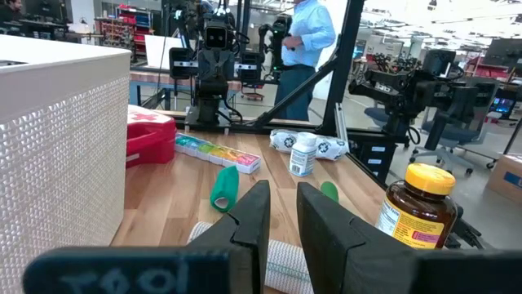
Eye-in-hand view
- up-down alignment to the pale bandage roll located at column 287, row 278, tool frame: Down 17.1 centimeters
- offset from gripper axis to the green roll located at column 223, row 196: Left 7.2 centimeters, down 15.6 centimeters
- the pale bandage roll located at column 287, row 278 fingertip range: 21.1 centimeters
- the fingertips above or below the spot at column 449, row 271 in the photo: Above
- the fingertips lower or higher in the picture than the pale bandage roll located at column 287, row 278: Higher
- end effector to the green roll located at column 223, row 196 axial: 26.9 centimeters
